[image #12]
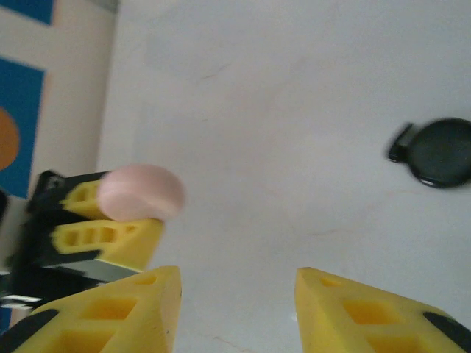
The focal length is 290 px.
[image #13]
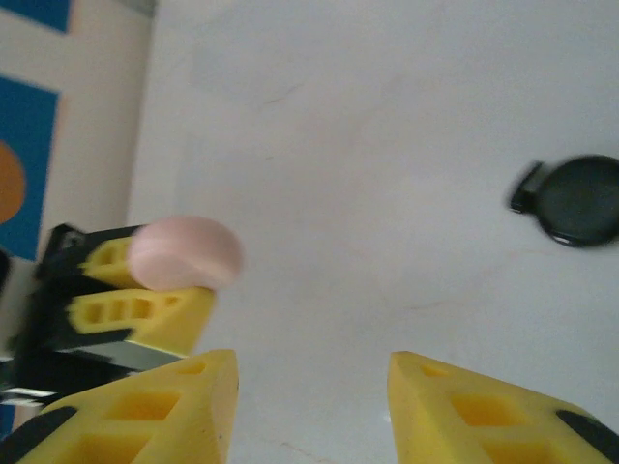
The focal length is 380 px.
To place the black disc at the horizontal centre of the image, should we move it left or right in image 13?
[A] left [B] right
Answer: [A]
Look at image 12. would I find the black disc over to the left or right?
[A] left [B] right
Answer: [B]
